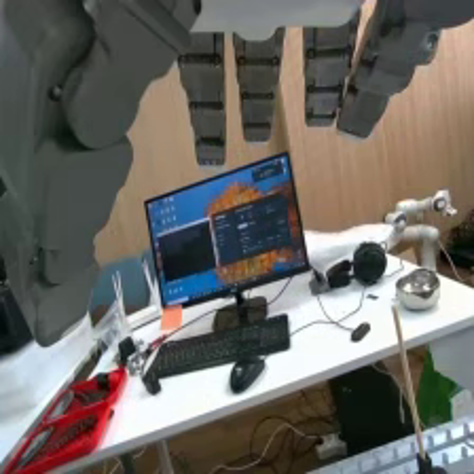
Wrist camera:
How far is the monitor at (240, 229) located from the keyboard at (267, 337) (centimetres)? Leave out the unit.
31.0
What is the true length of the monitor at (240, 229), not its size in pixels (centimetres)? Leave out the unit.
53.7
